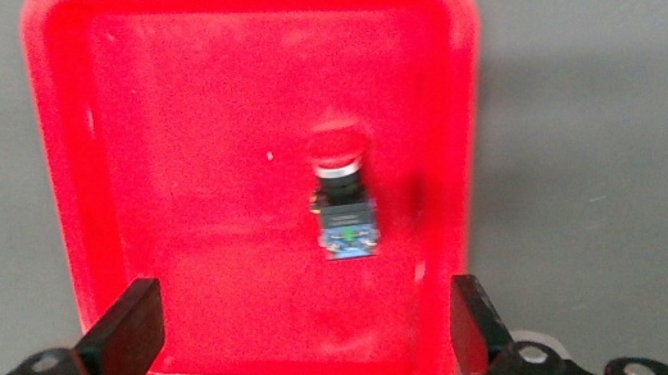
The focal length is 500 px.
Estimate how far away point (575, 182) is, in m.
0.330
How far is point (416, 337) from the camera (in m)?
0.368
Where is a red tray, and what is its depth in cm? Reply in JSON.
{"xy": [182, 129], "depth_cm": 33.0}
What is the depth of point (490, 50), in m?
0.307
